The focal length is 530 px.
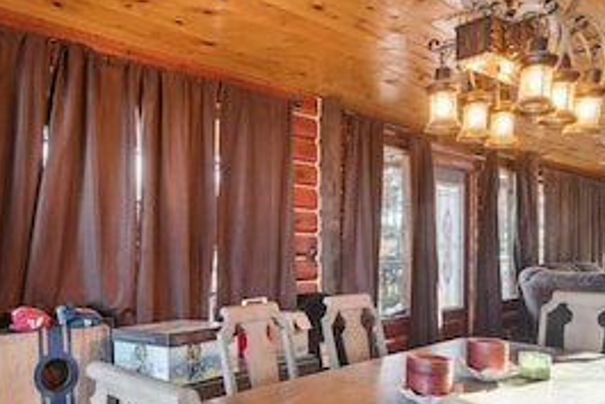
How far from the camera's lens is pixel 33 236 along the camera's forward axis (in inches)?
90.7

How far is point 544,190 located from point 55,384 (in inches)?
247

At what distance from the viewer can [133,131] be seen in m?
2.69

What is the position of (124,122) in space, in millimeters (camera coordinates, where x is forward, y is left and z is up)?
(2659, 922, 394)

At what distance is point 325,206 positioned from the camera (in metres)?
3.78

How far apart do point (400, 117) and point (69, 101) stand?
8.81 ft

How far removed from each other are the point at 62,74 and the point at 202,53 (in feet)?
2.46

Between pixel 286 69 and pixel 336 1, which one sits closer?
pixel 336 1

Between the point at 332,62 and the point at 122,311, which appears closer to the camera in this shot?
the point at 122,311

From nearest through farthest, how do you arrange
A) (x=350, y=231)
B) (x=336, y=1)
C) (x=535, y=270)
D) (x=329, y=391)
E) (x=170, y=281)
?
1. (x=329, y=391)
2. (x=336, y=1)
3. (x=170, y=281)
4. (x=350, y=231)
5. (x=535, y=270)

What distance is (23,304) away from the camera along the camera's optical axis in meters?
2.27

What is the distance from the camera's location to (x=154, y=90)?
2.81 metres

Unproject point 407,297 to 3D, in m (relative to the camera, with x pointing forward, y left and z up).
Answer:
(4.67, -0.87, -0.86)

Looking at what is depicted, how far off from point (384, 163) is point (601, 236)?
16.9 ft

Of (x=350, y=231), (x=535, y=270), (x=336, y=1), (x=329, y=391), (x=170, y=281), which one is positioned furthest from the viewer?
(x=535, y=270)

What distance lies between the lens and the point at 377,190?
13.7 ft

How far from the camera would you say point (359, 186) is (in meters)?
4.02

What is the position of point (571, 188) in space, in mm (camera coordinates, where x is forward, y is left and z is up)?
(7406, -3447, 125)

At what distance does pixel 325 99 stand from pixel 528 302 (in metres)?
2.97

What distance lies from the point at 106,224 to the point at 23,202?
0.39 metres

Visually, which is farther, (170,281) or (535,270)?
(535,270)

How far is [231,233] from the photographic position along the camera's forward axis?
3150mm

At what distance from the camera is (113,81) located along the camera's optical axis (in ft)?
8.64
